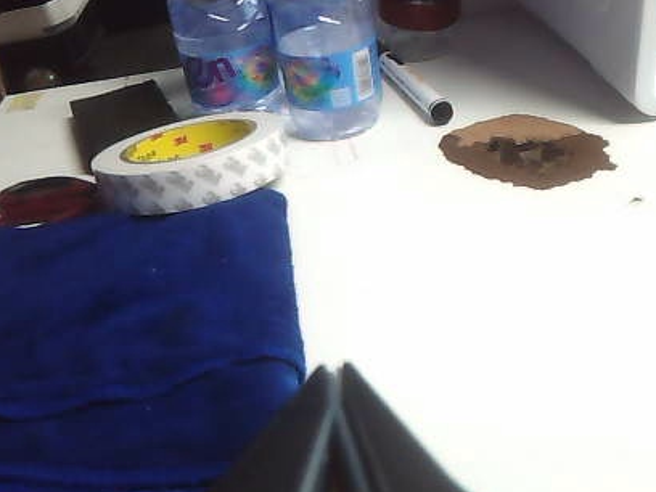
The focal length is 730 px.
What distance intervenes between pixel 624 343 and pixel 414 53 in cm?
33.8

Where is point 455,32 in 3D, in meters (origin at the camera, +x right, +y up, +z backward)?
(0.105, 0.175, -0.589)

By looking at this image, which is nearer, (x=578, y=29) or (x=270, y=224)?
(x=270, y=224)

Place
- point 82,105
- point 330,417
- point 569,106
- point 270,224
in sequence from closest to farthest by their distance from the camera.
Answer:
point 330,417 < point 270,224 < point 569,106 < point 82,105

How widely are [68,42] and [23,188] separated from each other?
1.972 m

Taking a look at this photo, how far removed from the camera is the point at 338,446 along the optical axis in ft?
0.266

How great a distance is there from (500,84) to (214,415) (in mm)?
350

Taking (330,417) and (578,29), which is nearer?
(330,417)

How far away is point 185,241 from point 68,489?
0.456 feet

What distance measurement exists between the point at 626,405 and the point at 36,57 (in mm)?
2321

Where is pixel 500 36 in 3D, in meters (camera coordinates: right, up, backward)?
(0.143, 0.173, -0.594)

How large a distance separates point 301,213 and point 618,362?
196 mm

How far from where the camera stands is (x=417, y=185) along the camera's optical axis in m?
0.432

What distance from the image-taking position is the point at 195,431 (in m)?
0.274

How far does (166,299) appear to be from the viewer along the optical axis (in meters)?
0.336

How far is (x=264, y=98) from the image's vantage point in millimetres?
511

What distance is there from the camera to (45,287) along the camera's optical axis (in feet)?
1.164

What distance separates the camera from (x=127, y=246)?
376 millimetres

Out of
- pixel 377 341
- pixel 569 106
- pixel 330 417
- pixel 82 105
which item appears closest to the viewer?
pixel 330 417

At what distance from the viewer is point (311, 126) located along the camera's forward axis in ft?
1.622

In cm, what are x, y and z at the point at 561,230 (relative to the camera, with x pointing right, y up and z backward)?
(12.0, 0.8, -37.5)

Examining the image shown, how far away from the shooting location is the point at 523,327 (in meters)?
0.324

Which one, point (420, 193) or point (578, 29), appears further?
point (578, 29)
